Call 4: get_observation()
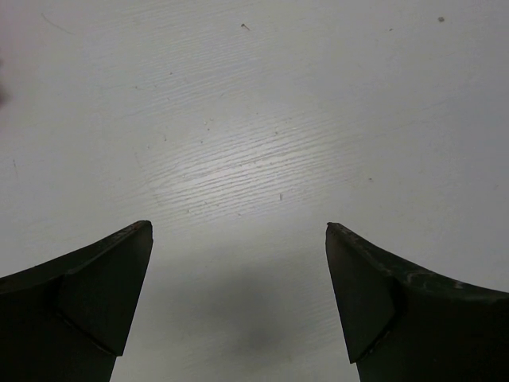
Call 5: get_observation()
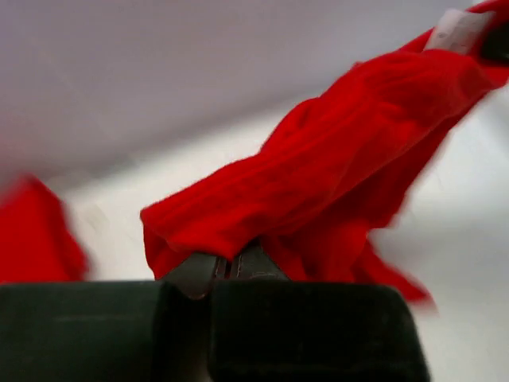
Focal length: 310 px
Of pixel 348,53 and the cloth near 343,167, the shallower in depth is the cloth near 343,167.
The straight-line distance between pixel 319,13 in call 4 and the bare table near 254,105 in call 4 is 12 centimeters.
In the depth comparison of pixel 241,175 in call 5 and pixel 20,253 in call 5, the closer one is pixel 241,175 in call 5.
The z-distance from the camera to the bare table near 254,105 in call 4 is 31 centimeters.
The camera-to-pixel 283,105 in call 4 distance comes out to 31 centimeters.
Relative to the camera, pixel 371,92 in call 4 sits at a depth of 31 centimeters.
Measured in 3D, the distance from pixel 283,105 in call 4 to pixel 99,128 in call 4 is 18 centimeters.
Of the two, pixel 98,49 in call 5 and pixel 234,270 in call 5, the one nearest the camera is pixel 234,270 in call 5.
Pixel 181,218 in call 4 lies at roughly 30 centimeters from the camera.
